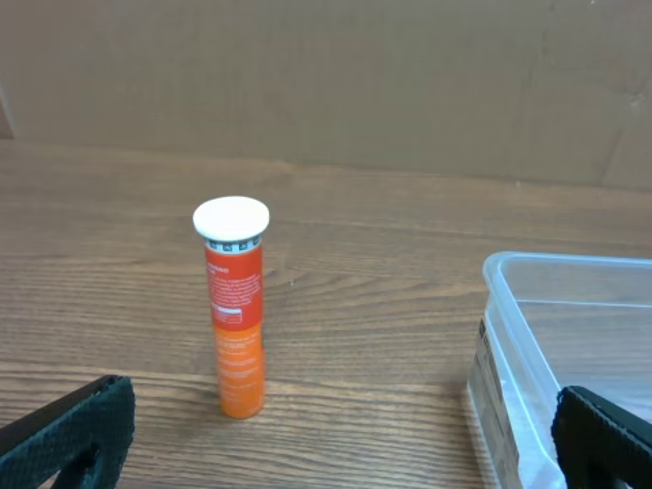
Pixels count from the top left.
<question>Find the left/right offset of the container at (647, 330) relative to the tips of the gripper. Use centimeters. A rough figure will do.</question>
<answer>That's 21 centimeters right.</answer>
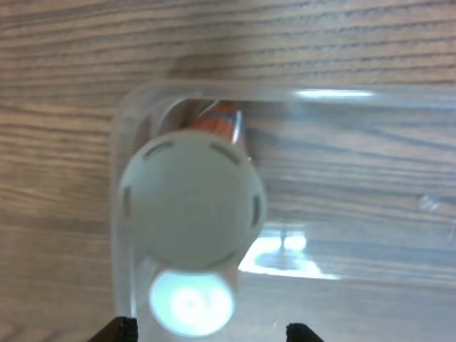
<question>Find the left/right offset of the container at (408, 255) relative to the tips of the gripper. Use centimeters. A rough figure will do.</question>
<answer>That's 13 centimeters right.</answer>
